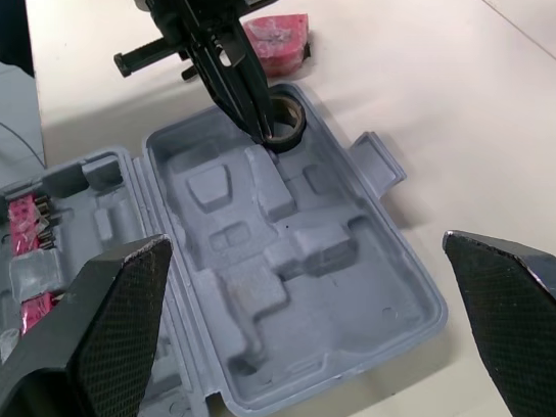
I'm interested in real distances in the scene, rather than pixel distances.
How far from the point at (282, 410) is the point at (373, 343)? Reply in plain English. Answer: About 0.058 m, straight-line.
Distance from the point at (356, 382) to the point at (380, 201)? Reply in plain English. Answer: About 0.116 m, straight-line.
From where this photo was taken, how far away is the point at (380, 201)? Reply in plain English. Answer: The camera is 0.264 m from the point at (380, 201).
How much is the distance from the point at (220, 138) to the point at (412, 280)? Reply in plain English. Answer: Just about 0.165 m.
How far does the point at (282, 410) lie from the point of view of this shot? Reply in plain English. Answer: Roughly 0.199 m from the viewpoint.
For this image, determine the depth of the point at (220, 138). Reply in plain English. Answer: About 0.293 m from the camera.
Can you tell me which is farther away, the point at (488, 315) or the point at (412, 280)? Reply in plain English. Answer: The point at (412, 280), it's more distant.
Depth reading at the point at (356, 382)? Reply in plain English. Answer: 0.202 m.
